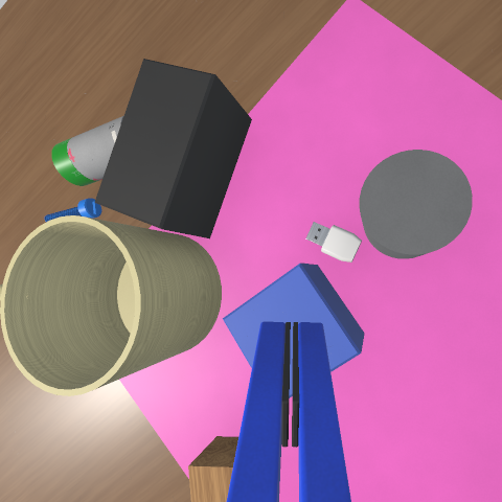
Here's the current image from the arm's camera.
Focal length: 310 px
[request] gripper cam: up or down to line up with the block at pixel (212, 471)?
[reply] Down
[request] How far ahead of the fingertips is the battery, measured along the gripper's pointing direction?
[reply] 0.120 meters
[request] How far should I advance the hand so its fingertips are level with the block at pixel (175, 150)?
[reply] 0.074 meters
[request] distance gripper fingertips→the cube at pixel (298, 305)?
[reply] 0.030 meters
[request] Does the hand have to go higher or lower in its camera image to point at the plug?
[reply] Up
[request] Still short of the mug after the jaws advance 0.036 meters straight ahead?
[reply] Yes
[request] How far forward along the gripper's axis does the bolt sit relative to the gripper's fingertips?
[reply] 0.126 meters
